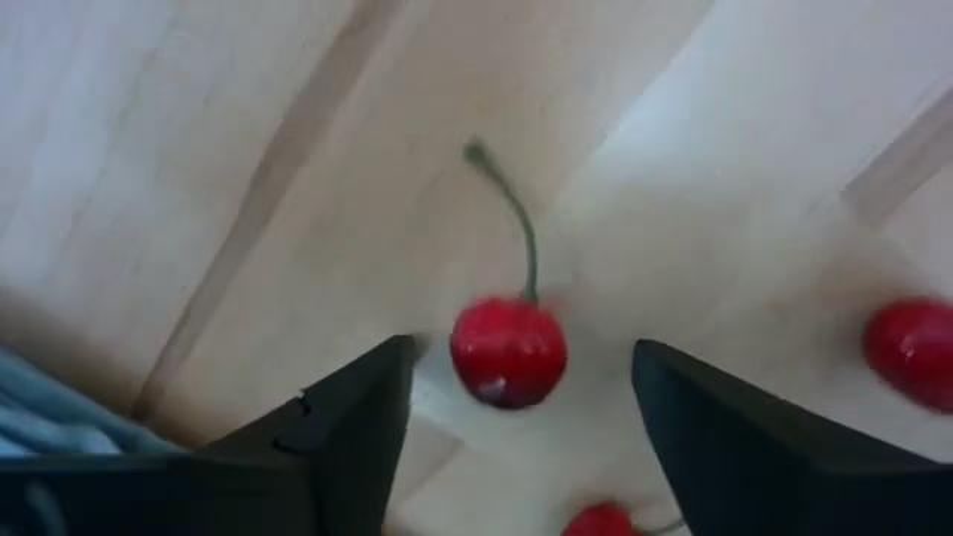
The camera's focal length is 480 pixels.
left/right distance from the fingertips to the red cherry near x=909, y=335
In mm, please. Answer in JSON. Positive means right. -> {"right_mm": 74}
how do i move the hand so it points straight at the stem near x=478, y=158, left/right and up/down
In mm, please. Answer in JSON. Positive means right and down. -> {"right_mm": -10, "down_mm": -44}
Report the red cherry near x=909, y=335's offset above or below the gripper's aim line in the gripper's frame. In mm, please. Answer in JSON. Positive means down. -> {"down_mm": -12}
